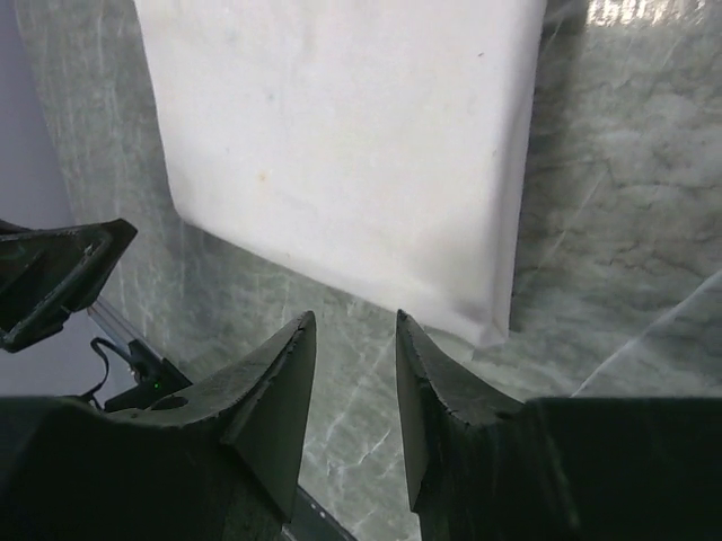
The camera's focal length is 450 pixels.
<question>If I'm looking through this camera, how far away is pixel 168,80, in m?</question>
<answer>0.270 meters from the camera.</answer>
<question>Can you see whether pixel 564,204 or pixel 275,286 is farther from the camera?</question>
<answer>Pixel 275,286 is the more distant one.</answer>
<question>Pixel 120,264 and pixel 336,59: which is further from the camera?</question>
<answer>That would be pixel 120,264.</answer>
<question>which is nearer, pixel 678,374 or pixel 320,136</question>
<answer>Pixel 678,374 is the nearer one.</answer>
